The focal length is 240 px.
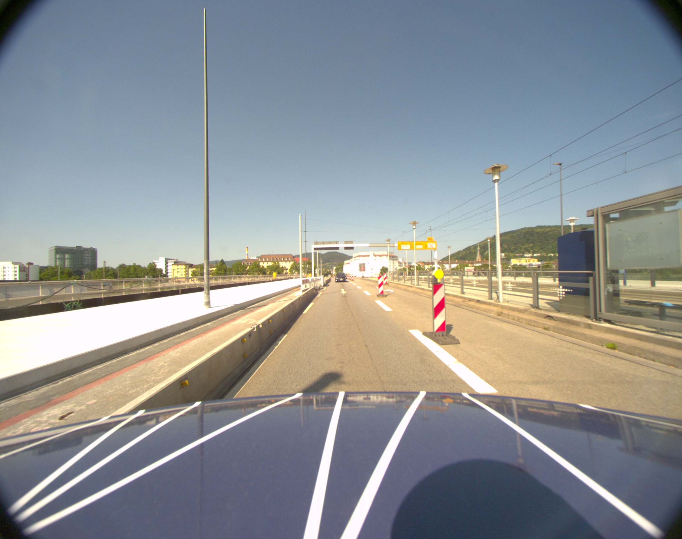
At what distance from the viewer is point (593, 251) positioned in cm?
508

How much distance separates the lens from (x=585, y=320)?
5262 mm

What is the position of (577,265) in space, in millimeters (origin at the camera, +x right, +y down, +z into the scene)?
(5367, -149, 5459)

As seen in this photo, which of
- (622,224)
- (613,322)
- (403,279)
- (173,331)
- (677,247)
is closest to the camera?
(677,247)

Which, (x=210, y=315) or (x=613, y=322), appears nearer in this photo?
(x=613, y=322)

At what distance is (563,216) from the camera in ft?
80.9

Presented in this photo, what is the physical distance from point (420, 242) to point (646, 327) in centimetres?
5249

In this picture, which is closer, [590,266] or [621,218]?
[621,218]

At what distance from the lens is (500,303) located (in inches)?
304

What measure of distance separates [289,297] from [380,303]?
22.0 feet

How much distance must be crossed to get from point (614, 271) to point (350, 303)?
9011 mm

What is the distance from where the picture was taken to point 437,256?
183 ft

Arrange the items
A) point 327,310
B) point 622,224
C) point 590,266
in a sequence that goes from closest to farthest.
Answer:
point 622,224 → point 590,266 → point 327,310

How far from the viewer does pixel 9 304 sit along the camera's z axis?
7.69 meters

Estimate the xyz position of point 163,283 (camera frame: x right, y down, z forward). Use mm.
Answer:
(-10728, 674, 14393)

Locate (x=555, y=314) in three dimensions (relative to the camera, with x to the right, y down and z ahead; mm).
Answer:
(5737, 1139, 6460)

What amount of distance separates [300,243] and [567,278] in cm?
3093

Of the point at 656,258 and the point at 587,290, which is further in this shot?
the point at 587,290

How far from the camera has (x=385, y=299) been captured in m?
12.9

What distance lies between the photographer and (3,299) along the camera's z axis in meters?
7.54

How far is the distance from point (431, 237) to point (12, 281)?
6895 centimetres

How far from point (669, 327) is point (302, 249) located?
32.1m

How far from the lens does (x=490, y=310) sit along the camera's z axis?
26.4ft
